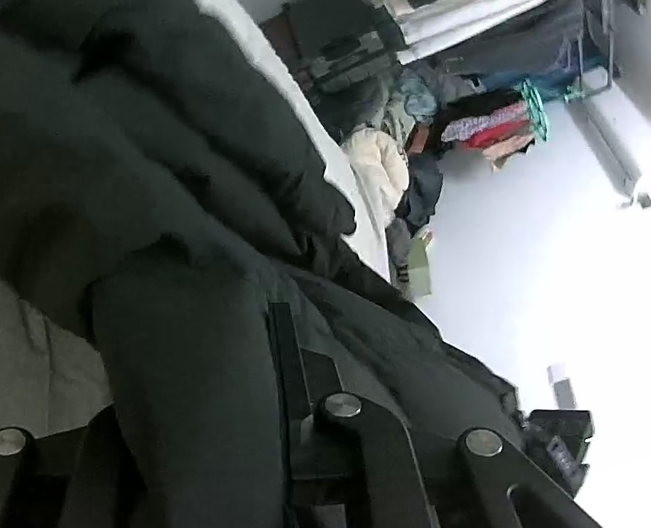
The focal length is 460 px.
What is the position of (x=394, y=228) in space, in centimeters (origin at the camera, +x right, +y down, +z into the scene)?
(34.9, -17.5, 232.0)

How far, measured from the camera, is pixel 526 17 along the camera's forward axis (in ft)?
5.580

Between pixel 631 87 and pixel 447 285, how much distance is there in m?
1.626

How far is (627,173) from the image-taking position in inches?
81.01

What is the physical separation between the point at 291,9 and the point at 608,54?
72.21 inches

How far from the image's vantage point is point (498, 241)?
2.348m

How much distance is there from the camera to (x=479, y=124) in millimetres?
2185

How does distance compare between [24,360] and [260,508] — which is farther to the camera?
[24,360]

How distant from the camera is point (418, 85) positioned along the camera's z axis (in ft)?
7.902

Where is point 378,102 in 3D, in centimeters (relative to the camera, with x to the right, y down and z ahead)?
(30.2, -84.7, 235.6)

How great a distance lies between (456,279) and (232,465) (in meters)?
2.407

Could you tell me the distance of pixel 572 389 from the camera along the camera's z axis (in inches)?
73.78

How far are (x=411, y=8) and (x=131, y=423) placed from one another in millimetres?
1653

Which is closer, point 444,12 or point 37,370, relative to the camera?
point 37,370

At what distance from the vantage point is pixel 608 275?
6.562ft

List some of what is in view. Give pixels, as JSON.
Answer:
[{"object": "dark padded jacket", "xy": [122, 112]}]

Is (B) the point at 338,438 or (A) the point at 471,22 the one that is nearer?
(B) the point at 338,438

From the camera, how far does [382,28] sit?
1.902m
